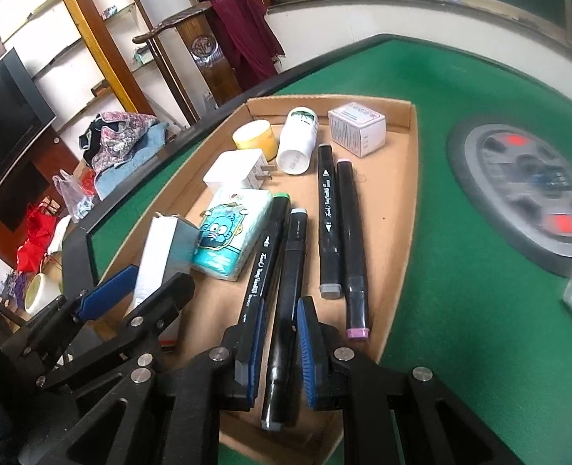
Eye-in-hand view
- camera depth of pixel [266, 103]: 0.27 m
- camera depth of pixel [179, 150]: 0.31 m
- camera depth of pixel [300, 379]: 0.12 m
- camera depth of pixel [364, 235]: 0.17 m
